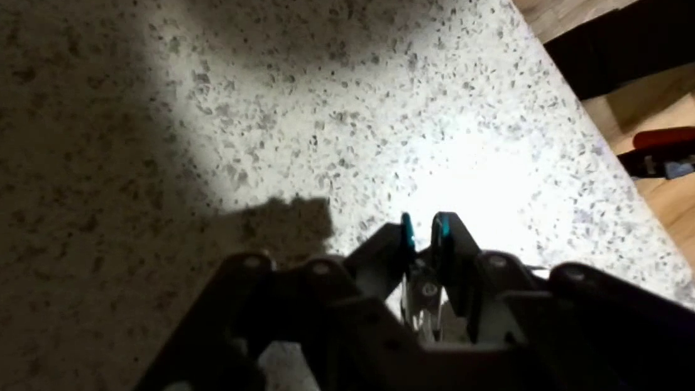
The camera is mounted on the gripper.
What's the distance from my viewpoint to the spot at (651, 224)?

273 mm

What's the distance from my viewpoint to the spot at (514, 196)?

258 mm

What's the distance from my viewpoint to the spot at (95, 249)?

224 mm

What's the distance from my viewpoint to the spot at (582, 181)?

265 mm

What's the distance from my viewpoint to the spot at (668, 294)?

275 mm

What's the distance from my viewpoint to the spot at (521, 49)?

258 mm

